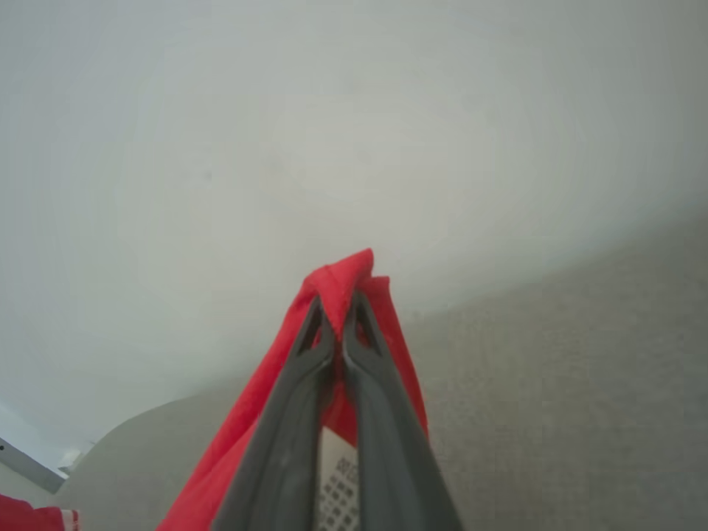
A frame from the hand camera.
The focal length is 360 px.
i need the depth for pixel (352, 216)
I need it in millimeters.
498 mm or so.

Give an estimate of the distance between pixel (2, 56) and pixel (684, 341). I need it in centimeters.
Best guess: 78.0 cm.

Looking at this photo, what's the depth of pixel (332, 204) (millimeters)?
About 493 mm.

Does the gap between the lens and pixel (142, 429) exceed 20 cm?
yep

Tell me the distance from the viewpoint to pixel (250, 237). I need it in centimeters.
It's about 53.3 cm away.

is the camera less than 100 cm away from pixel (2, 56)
yep

